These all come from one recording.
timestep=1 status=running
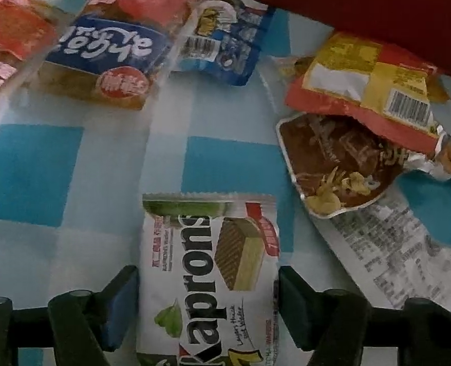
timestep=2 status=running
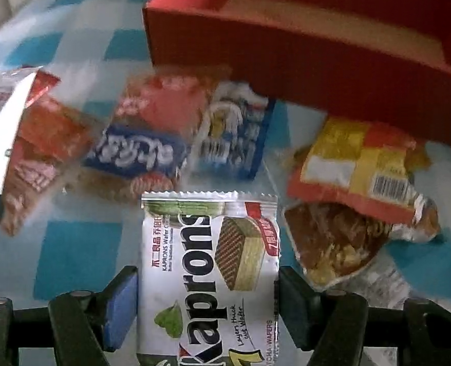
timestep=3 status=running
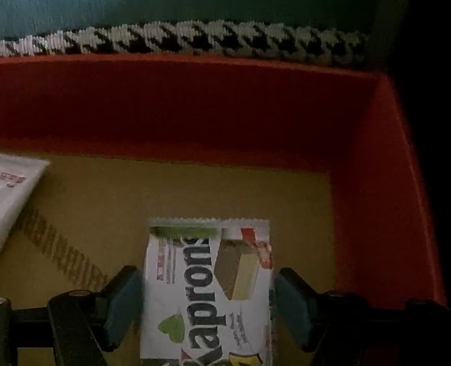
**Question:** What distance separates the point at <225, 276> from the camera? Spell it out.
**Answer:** One hundred sixty-one millimetres

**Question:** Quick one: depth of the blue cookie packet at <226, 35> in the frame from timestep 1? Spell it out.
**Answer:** Two hundred two millimetres

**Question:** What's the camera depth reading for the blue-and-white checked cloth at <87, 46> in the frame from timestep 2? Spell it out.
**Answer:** Three hundred forty-three millimetres

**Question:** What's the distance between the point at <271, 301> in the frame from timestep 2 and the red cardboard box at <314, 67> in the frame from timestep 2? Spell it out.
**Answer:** One hundred eighty-four millimetres

